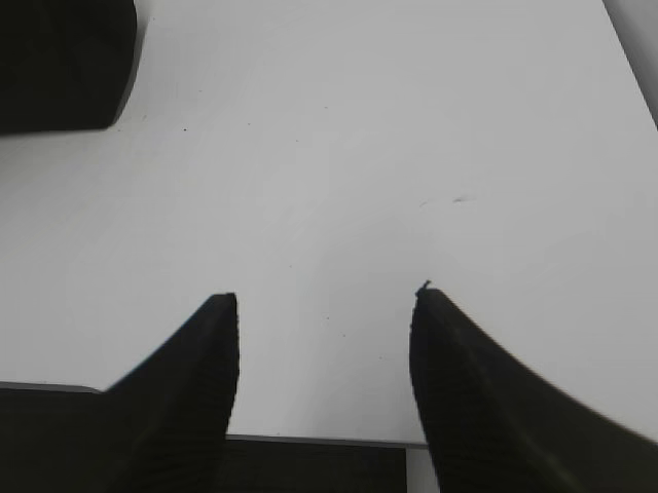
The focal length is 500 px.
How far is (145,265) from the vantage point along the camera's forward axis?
354mm

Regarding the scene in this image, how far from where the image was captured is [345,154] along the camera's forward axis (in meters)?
0.401

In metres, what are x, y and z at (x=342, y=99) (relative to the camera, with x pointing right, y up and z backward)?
(0.010, 0.111, -0.434)

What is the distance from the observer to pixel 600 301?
33.0 centimetres

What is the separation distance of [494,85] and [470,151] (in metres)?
0.078

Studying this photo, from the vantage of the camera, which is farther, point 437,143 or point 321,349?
point 437,143

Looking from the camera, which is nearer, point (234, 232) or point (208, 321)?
point (208, 321)

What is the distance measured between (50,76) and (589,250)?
413 millimetres

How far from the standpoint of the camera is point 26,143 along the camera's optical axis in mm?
419

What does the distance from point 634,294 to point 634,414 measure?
0.258ft

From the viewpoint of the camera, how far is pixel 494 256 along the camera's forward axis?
0.349 meters

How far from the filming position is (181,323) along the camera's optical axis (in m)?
0.330

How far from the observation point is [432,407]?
0.104 m

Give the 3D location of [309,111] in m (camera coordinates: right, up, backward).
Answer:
(-0.018, 0.099, -0.427)

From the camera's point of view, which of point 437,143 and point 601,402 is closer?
point 601,402

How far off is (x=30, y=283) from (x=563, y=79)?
448 millimetres

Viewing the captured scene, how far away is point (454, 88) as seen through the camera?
0.436m

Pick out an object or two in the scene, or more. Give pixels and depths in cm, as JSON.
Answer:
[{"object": "bag", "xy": [63, 63], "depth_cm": 38.0}]
